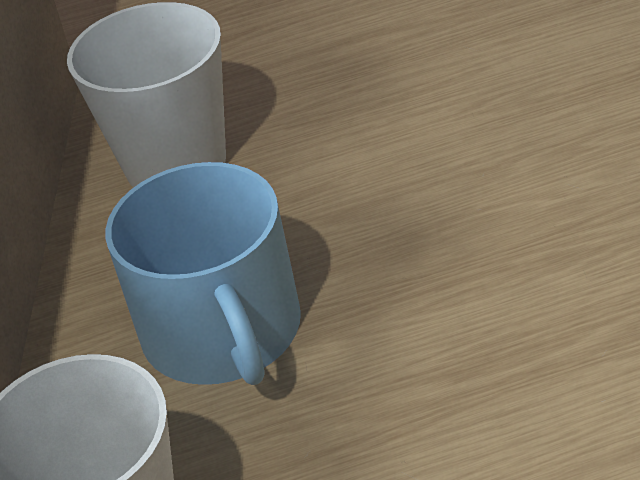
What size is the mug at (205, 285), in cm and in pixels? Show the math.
True span ≈ 11.7 cm
Edge pixels: (180, 166), (226, 381)
Span in pixels = √((226 - 180)² + (381 - 166)²) = 220 px
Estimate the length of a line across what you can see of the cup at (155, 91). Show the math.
True span ≈ 7.9 cm
Edge pixels: (90, 109), (221, 73)
Span in pixels = √((221 - 90)² + (109 - 73)²) = 136 px
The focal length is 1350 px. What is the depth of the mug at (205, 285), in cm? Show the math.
Distance from the camera = focal length × true span / span in pixels = 1350 × 11.7 / 220 = 71.8 cm
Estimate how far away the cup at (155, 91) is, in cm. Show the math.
Distance from the camera = focal length × true span / span in pixels = 1350 × 7.9 / 136 = 78.4 cm
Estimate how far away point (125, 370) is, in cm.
60.6
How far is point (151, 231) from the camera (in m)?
0.733
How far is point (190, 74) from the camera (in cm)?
76.5
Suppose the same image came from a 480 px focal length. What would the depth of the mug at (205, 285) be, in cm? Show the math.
Distance from the camera = focal length × true span / span in pixels = 480 × 11.7 / 220 = 25.5 cm
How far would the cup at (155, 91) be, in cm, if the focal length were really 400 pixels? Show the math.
Distance from the camera = focal length × true span / span in pixels = 400 × 7.9 / 136 = 23.2 cm
